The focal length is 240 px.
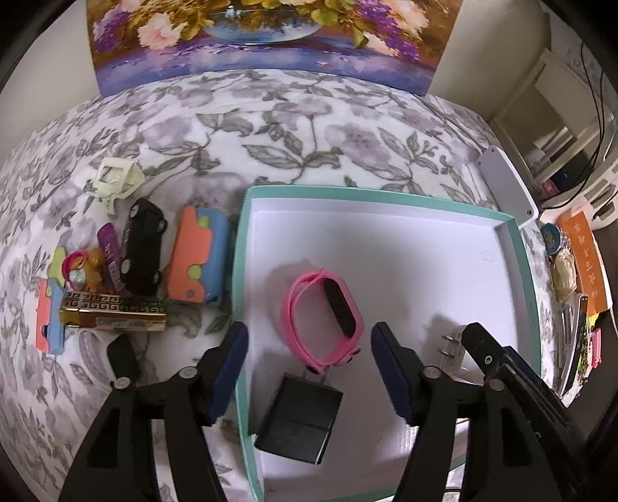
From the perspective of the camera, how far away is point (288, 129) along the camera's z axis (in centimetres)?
21.9

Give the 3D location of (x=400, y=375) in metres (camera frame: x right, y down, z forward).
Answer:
(0.034, 0.041, 0.076)

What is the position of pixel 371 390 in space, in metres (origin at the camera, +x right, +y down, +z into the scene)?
(0.046, 0.091, 0.150)

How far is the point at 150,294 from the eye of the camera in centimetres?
14.6

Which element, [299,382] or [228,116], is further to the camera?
[228,116]

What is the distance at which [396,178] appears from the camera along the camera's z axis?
218 millimetres

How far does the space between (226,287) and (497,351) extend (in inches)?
7.20

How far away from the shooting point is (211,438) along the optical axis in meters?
0.125

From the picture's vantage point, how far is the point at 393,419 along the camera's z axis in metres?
0.144

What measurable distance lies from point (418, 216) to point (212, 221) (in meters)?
0.176

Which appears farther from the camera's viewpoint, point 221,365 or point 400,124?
point 400,124

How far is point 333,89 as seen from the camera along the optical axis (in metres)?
0.260

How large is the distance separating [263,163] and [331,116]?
4.34 inches

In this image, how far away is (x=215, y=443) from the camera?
0.125 metres

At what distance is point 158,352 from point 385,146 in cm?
29.2

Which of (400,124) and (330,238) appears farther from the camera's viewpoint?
(400,124)

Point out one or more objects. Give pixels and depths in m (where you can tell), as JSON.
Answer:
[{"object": "white plug adapter", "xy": [452, 347], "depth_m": 0.155}, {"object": "black toy car", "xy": [142, 247], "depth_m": 0.140}, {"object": "black charger", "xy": [299, 416], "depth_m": 0.115}, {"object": "pink watch band", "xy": [324, 320]}, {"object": "shallow teal-rimmed box", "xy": [518, 247]}, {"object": "gold patterned box", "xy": [112, 313], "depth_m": 0.108}]

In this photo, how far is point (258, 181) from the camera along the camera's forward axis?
0.192m
